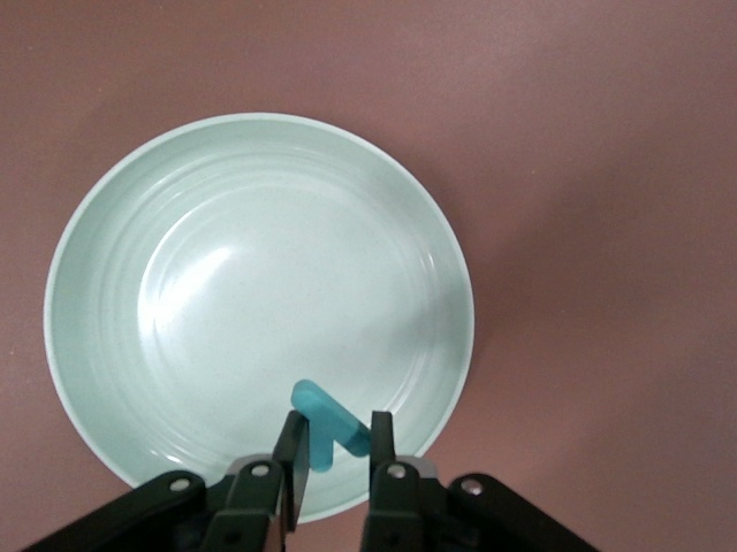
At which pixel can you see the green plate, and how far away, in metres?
(151, 230), 0.212 metres

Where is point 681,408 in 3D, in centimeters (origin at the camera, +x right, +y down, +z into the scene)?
(18.2, 7.7, 25.9)

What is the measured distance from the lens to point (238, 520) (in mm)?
92

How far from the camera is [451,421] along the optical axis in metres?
0.25

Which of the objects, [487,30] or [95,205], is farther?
[487,30]

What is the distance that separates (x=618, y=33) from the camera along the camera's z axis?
0.23m

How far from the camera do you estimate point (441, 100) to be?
0.746ft

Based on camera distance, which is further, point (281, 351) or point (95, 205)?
point (281, 351)

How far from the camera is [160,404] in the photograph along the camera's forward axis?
226 mm

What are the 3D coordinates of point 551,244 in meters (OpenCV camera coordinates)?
(0.097, -0.018, 0.241)

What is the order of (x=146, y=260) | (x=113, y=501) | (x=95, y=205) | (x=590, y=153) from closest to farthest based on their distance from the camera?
(x=113, y=501) → (x=95, y=205) → (x=146, y=260) → (x=590, y=153)

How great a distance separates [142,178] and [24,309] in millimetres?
96

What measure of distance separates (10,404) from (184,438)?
0.09 metres

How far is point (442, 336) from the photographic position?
8.95 inches

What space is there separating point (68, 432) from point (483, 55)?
0.956 ft

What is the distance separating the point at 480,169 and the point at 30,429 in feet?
0.89

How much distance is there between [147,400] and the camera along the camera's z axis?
22.4cm

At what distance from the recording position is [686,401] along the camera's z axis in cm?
25.9
